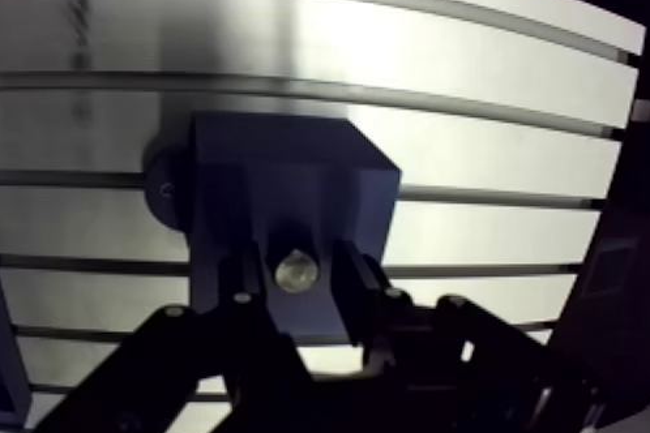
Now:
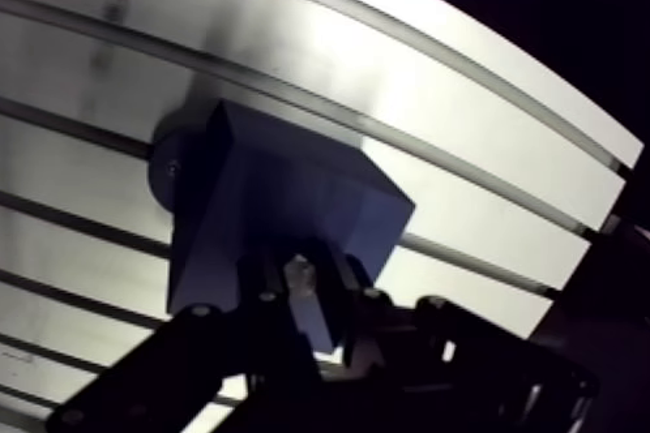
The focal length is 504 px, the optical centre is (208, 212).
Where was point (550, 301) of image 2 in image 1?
[597, 212]
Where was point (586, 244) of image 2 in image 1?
[617, 145]
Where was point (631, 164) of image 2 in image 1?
[638, 51]
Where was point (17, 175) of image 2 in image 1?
[39, 237]
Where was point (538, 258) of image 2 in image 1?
[570, 174]
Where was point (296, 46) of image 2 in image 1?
[260, 38]
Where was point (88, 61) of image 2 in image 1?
[70, 113]
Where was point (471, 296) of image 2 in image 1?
[515, 231]
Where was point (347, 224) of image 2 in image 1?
[350, 201]
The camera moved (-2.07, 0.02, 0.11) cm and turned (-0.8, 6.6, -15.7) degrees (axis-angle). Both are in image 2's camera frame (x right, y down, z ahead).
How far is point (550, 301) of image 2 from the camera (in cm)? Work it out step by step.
Same point in image 1: (597, 212)
Lens distortion: too large to triangulate
Depth ≈ 29.0 cm
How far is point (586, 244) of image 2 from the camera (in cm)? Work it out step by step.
Same point in image 1: (617, 145)
Lens distortion: too large to triangulate
Depth ≈ 26.9 cm
